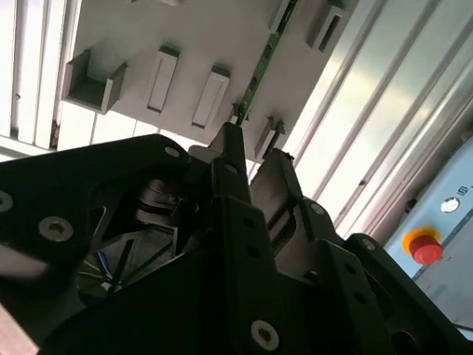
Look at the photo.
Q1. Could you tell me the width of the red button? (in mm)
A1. About 28 mm.

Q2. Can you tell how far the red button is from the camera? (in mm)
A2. Its depth is about 358 mm.

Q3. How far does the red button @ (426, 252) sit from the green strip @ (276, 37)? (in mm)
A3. About 250 mm.

